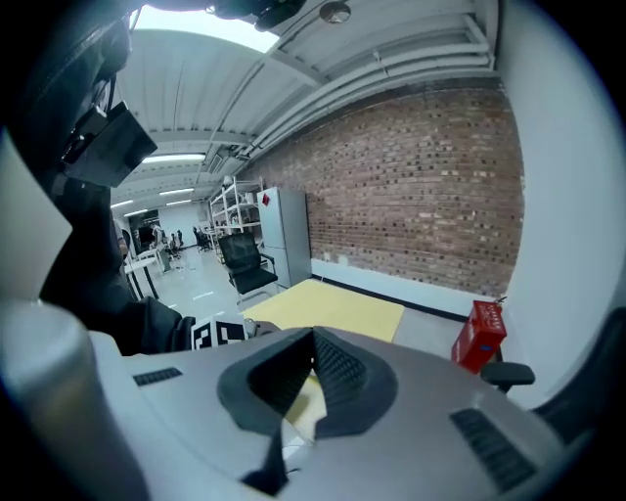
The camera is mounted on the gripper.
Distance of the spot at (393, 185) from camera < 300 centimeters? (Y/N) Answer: Y
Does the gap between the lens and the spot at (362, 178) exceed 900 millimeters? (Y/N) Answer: Y
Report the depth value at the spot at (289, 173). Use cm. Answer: 228.7 centimeters
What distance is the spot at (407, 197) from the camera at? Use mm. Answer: 1299 millimeters
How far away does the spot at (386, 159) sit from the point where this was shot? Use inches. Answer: 51.7 inches
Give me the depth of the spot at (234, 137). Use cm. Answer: 210.4 centimeters
